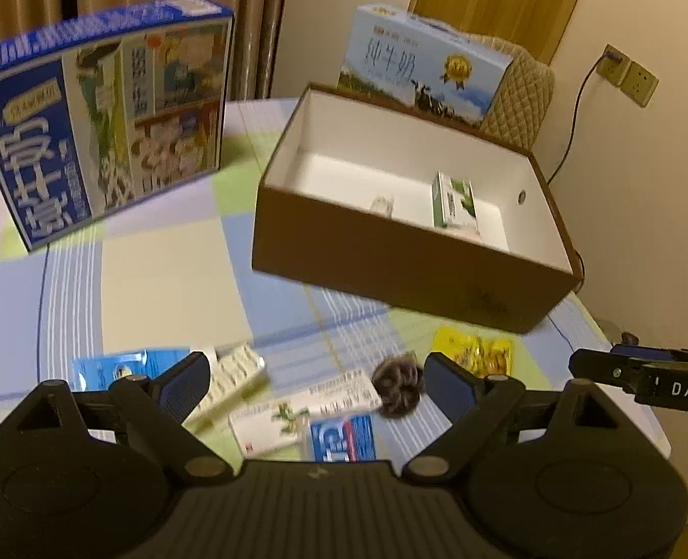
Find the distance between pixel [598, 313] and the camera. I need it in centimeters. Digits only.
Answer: 88.9
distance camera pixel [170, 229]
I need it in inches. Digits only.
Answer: 16.2
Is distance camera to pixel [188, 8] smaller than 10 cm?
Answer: no
